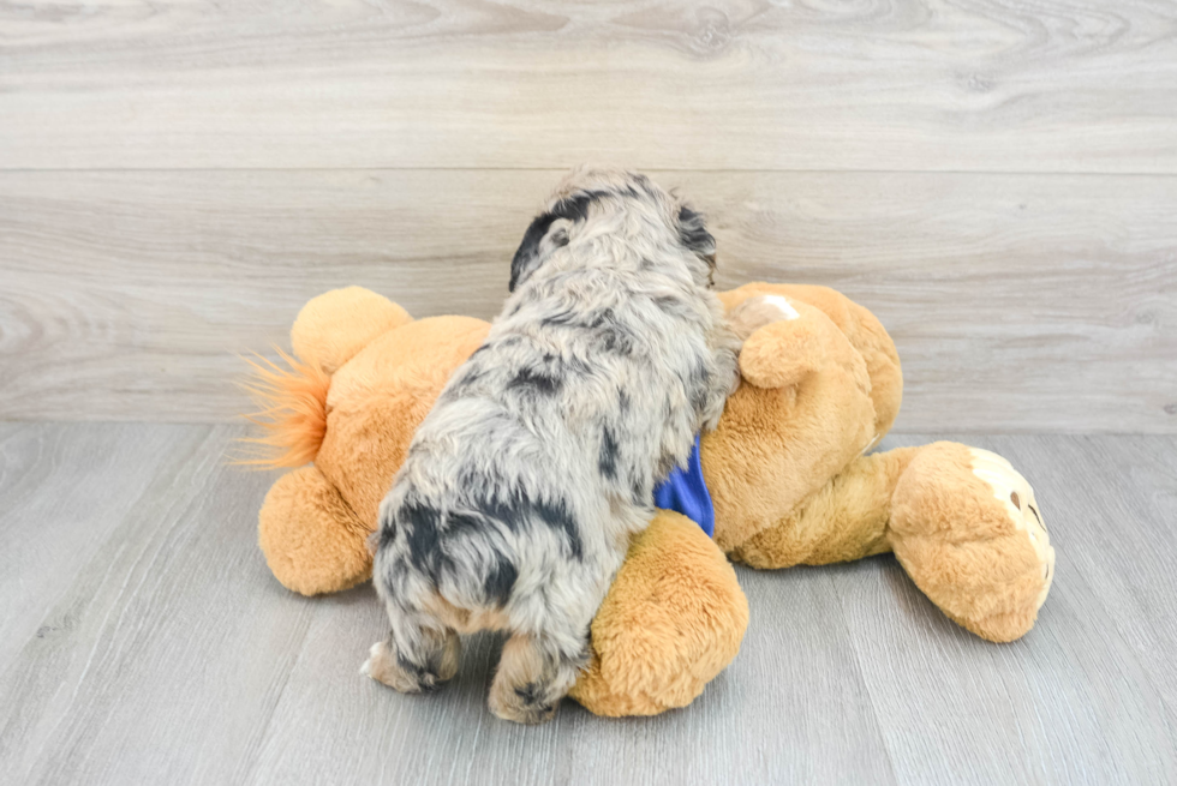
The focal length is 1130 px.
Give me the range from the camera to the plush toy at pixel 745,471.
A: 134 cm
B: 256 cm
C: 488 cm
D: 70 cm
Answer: D
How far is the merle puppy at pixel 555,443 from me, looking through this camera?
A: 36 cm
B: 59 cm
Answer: B
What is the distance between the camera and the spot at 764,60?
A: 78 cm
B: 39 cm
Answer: A
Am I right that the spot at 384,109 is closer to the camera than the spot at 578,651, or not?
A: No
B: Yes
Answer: A
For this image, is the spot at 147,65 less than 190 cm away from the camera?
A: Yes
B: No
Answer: A
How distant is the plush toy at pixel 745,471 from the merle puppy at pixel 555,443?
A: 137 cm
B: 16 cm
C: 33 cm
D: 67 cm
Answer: B
